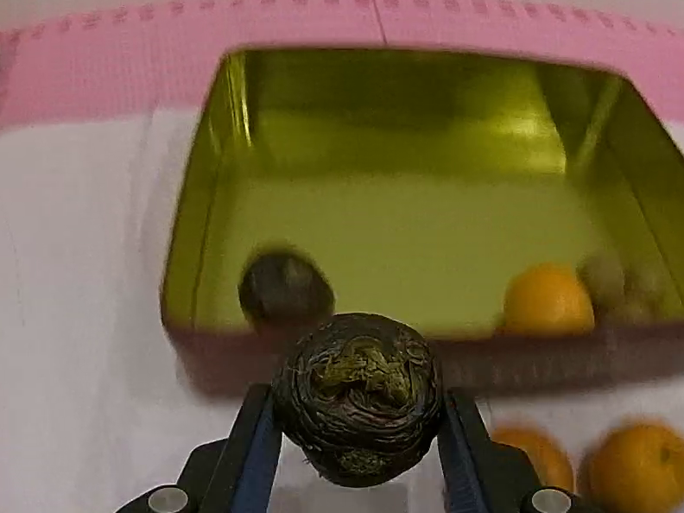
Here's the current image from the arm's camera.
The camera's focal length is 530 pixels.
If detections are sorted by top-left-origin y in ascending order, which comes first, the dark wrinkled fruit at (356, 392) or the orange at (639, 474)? the dark wrinkled fruit
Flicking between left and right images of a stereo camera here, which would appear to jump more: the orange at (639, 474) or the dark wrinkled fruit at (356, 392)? the dark wrinkled fruit
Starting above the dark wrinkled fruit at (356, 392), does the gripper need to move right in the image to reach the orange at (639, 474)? yes
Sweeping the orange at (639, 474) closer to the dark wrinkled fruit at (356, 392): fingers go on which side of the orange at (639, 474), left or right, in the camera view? right
